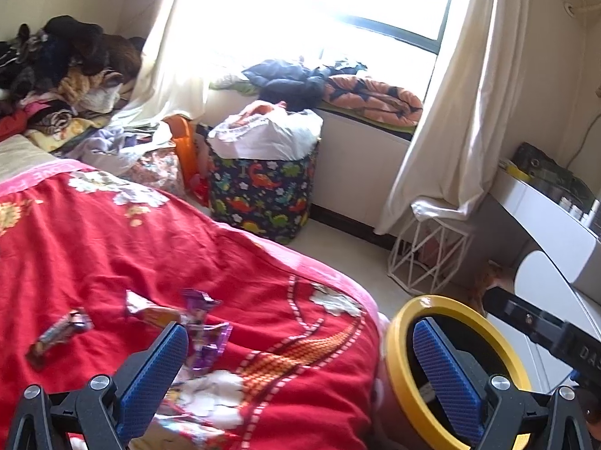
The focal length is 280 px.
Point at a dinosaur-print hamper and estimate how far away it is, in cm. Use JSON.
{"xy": [261, 192], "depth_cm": 117.8}
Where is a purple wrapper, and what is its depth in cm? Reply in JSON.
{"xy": [206, 337], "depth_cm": 24.5}
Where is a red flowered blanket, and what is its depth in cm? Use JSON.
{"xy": [72, 256], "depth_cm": 28.3}
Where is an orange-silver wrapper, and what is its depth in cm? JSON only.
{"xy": [148, 312], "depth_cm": 24.1}
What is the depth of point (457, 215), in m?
1.043
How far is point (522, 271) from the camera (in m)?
0.668
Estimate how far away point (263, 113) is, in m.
1.109
